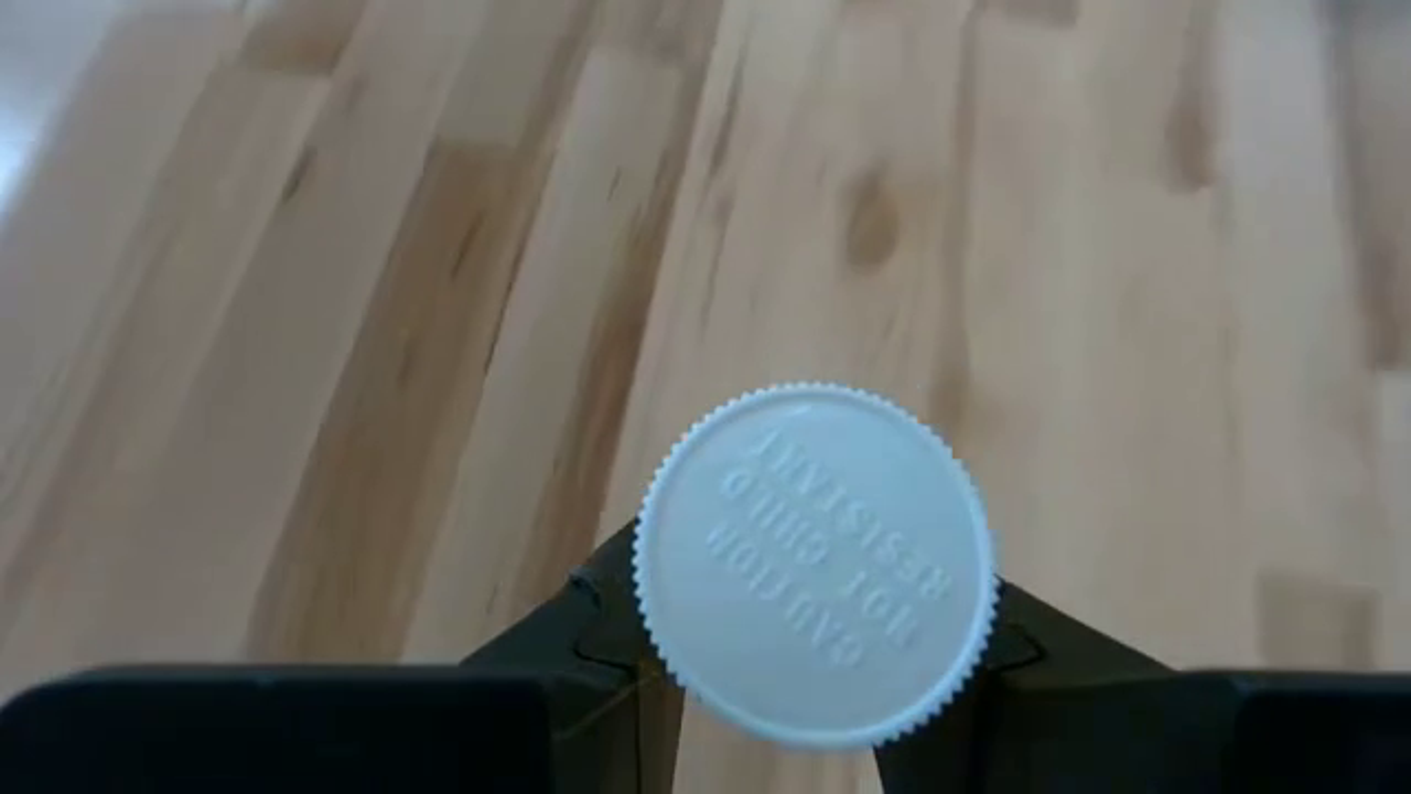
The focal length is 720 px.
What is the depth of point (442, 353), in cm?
21.9
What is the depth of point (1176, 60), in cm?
25.7
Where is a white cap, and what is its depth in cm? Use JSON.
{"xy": [816, 552], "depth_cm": 6.1}
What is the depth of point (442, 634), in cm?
19.3
